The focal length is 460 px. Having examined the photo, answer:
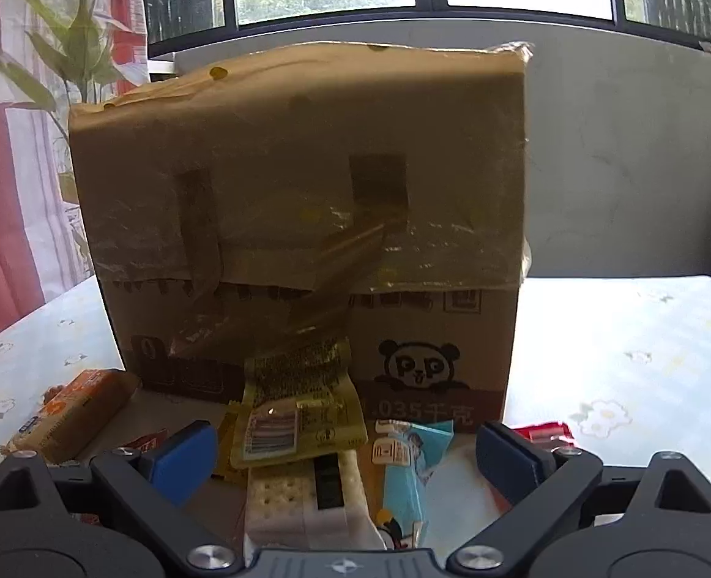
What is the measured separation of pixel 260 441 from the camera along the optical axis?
184 millimetres

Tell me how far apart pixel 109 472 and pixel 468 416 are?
224mm

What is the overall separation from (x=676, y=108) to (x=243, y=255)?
1738 millimetres

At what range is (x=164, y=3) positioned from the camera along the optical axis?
57.30 inches

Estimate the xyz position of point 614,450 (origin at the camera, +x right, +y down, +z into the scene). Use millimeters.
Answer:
(160, 96, 235)

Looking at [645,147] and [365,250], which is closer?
[365,250]

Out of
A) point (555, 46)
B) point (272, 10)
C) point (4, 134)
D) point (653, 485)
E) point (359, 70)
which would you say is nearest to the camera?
point (653, 485)

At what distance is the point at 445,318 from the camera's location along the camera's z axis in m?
0.242

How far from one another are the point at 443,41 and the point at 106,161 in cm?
135.2

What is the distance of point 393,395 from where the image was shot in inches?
10.62

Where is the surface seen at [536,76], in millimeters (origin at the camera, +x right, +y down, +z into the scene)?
(600, -711, 1318)

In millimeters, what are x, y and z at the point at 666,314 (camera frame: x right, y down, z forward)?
(316, 21, 385)

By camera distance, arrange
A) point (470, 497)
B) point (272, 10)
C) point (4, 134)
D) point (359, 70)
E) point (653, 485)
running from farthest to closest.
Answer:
point (272, 10)
point (4, 134)
point (470, 497)
point (359, 70)
point (653, 485)

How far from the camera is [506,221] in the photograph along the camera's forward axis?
213mm

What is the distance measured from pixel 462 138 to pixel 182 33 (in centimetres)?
174.9

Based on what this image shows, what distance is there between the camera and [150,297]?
29.1 centimetres

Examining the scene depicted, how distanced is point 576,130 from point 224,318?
150.0 centimetres

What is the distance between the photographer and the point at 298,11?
1428 mm

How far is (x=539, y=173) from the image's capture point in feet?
4.756

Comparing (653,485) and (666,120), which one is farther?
(666,120)

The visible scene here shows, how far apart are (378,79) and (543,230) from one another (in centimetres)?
149.1

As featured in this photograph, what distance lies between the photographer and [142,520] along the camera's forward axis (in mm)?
61
